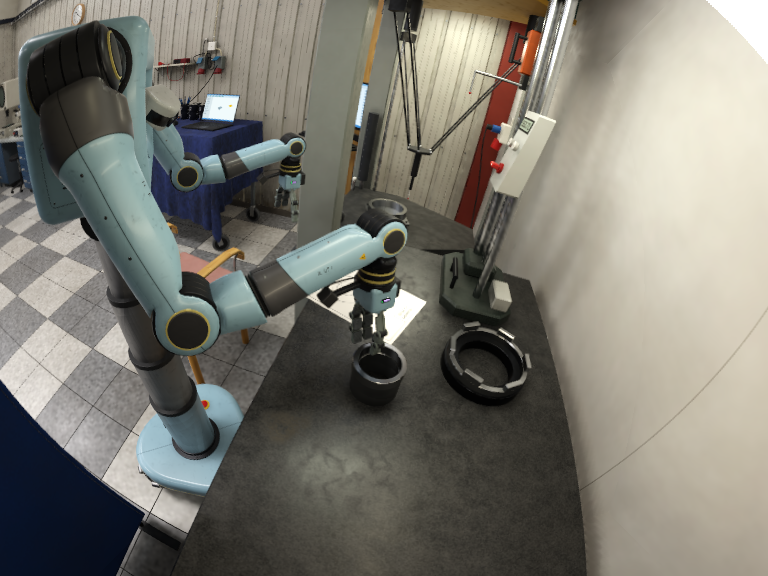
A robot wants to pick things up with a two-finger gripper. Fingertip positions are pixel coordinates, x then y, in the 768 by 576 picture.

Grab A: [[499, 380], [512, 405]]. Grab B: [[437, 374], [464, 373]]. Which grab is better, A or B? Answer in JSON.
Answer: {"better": "B", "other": "off_balance"}

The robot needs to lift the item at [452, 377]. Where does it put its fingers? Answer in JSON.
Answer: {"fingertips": [[492, 385], [518, 399]]}

